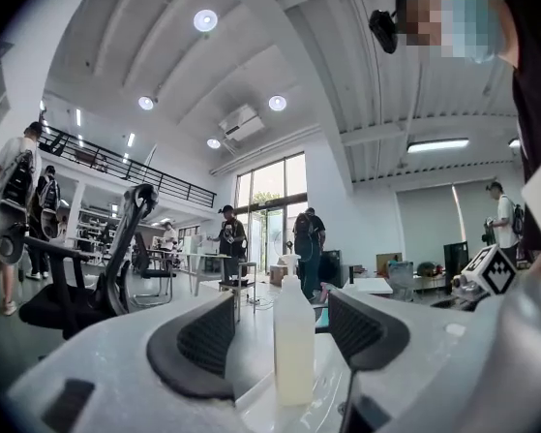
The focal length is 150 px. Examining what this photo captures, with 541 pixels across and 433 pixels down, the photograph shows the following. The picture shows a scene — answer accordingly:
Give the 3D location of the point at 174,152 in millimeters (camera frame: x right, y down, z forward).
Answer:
(-4189, -2793, 5566)

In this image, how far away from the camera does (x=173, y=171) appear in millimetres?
5538

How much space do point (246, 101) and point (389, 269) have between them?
6.582 meters

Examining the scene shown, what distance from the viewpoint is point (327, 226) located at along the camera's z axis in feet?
12.608

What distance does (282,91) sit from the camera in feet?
13.256

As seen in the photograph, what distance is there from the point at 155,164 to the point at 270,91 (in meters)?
5.070

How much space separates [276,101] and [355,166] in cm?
305.5

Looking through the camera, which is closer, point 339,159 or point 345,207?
point 339,159

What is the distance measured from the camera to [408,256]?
2.558 meters

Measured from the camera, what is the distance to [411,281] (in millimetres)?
2027

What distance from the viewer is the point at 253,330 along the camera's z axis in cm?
122.1

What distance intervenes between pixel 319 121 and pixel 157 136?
6.470 meters

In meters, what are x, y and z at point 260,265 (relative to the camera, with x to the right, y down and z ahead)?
(-0.361, 1.775, 5.089)

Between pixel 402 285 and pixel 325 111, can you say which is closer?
pixel 325 111

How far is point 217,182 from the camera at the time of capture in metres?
7.291

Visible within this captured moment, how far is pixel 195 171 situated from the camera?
6.335 m

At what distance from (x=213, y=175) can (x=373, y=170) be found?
269.78 inches

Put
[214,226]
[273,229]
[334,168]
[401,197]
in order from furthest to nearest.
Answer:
[214,226]
[273,229]
[334,168]
[401,197]

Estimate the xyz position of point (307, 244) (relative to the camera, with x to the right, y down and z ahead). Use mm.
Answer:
(644, 494, 2483)

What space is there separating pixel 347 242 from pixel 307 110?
4.804 meters

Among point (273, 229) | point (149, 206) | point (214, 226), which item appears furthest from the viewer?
point (214, 226)

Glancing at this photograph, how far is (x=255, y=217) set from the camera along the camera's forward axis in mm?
5774

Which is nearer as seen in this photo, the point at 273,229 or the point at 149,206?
the point at 149,206
